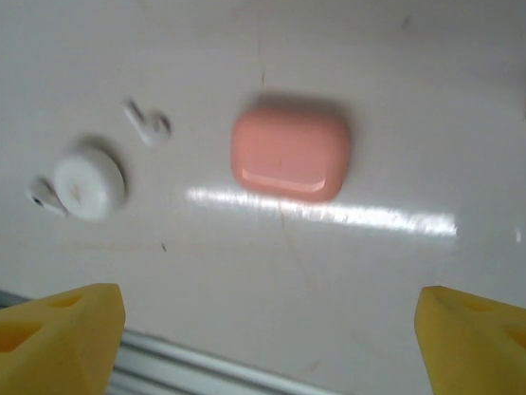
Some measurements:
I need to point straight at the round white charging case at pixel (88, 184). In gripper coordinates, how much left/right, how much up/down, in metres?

Left 0.115 metres / down 0.043 metres.

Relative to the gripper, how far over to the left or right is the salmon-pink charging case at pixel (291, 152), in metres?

Right 0.011 metres.

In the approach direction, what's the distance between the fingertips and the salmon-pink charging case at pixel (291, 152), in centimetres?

9.6 centimetres.

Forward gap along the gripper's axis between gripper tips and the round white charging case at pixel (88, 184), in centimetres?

13.7 centimetres.

